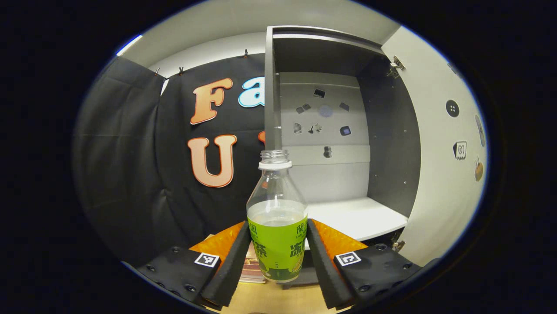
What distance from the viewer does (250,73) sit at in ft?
2.27

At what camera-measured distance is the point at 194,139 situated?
717 mm

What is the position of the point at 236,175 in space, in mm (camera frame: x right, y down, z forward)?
(-213, 100, 692)

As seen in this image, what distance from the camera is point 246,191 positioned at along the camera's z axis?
689 millimetres

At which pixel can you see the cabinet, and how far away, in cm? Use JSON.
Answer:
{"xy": [330, 130], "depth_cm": 50.5}

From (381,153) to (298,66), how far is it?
1.644 feet

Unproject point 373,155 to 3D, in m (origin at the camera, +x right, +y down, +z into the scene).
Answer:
(0.372, -0.015, 0.452)

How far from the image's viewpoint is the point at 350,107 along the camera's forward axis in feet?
1.63

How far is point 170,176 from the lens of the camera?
0.72m

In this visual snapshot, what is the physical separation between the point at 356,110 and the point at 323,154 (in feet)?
0.89

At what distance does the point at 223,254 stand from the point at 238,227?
47 millimetres

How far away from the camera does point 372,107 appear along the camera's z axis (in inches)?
16.60

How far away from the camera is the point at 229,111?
694mm

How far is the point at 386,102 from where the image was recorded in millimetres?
331

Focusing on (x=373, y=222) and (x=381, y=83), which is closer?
(x=373, y=222)

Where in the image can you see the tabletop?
(270, 298)

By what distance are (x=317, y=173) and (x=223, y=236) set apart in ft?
1.44

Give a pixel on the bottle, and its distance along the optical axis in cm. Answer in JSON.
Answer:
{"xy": [277, 217], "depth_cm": 10.7}

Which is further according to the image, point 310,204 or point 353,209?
point 310,204

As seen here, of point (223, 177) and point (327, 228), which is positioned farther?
point (223, 177)
